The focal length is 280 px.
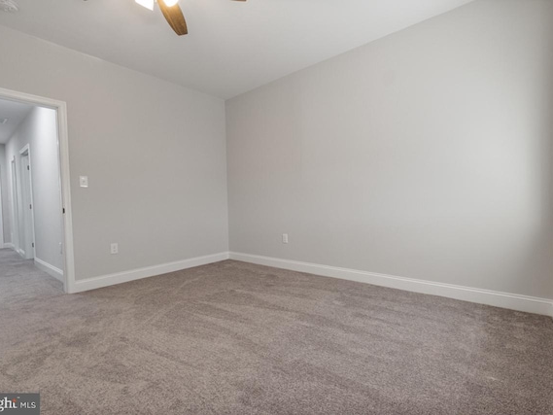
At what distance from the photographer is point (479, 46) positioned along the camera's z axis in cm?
236

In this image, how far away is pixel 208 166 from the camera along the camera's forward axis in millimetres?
4437

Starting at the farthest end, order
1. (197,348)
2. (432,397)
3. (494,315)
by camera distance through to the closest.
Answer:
(494,315) → (197,348) → (432,397)

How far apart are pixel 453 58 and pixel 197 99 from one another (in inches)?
131

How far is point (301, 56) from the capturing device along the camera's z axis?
3.28m

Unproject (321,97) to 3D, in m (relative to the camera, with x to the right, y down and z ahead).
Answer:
(0.55, -1.35, 3.43)

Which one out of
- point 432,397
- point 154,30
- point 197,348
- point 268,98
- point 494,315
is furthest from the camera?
point 268,98

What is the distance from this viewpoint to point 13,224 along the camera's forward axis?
6.40m

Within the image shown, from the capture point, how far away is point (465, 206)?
8.14 ft

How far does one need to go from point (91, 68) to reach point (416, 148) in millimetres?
3651

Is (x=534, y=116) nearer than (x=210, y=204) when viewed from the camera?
Yes

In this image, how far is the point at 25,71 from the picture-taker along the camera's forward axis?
281 cm

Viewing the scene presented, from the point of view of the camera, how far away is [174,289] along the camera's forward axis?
123 inches

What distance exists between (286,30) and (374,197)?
1928mm

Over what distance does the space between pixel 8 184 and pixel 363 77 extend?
8.65 metres

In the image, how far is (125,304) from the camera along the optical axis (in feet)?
8.78

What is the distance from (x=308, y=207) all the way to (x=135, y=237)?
7.38 feet

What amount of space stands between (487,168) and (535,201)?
425mm

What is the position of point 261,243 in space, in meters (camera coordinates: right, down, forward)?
(-0.21, 0.54, 4.21)

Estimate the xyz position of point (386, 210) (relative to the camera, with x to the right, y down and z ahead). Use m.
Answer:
(1.18, 0.03, 2.96)

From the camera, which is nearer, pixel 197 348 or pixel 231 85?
pixel 197 348

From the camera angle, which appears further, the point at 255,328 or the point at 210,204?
the point at 210,204

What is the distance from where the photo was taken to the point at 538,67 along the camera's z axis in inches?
83.8
